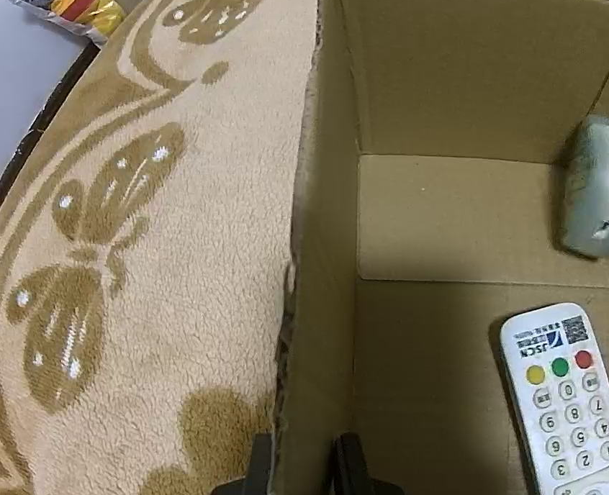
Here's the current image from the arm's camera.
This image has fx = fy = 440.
1. As seen in the photo, which lies farther from the camera: the surface at column 427, row 363 or the surface at column 108, row 139?
the surface at column 108, row 139
2. The surface at column 319, row 32 — depth (millimetres)?
121 millimeters
3. So how far is the surface at column 427, row 363 from the surface at column 100, row 494 (millimetres)?
179 millimeters
4. Measure how far the surface at column 250, row 293 and the surface at column 108, row 139 are from each other. I need it in millimetres.
194 millimeters
5. How far is the surface at column 140, row 74 from me, looking through this camera (millimetres)?
348 millimeters
6. How far away does the surface at column 100, row 494 sit from the point where this was shot (millimetres)?
189 millimeters
